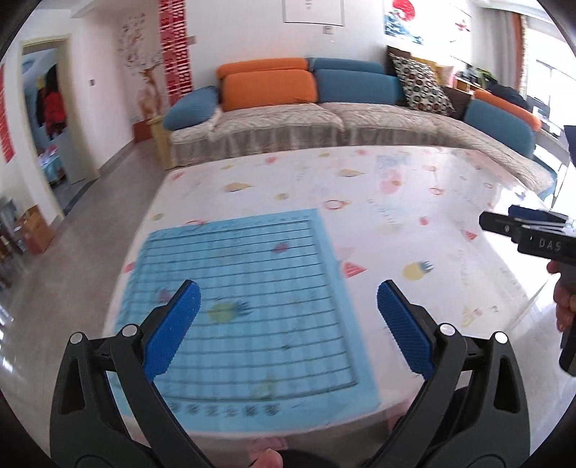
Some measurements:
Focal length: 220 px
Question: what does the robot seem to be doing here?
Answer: It seems to be starting or between tasks, with its gripper open over a table and holding nothing.

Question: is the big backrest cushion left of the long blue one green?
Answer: No, that cushion is orange.

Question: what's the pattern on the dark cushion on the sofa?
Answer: small light spots

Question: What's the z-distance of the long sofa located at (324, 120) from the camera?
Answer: 1140 mm

